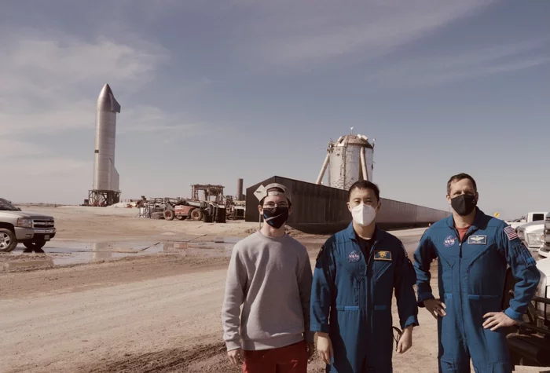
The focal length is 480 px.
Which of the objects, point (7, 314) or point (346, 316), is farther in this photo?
point (7, 314)

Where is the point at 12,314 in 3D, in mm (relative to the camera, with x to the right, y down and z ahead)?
(-4390, 2146, 7996)

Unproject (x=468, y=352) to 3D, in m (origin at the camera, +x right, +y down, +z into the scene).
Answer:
(1.41, 1.21, 3.47)

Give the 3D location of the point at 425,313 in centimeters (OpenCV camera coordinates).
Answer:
(262, 221, 830)

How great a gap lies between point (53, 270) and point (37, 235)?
5.57 meters

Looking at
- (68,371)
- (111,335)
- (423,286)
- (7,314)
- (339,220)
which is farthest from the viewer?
(339,220)

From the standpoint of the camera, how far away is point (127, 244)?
22.3 metres

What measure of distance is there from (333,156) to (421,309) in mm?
39783

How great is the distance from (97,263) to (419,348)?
37.3 feet

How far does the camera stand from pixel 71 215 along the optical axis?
4844 cm

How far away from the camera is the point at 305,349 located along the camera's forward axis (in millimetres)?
3275

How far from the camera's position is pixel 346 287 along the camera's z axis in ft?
10.5

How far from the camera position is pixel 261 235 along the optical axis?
10.8 feet

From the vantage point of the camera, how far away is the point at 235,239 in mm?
26672

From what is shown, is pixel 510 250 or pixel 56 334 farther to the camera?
pixel 56 334

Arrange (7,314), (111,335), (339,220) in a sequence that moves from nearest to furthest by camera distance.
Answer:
1. (111,335)
2. (7,314)
3. (339,220)

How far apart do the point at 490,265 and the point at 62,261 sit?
1450cm

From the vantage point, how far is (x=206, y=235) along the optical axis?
29734mm

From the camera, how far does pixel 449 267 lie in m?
3.57

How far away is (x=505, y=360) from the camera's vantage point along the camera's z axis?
3.34m

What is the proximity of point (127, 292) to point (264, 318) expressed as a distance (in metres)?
7.54

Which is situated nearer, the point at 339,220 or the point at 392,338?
the point at 392,338

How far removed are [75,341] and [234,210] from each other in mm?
41176
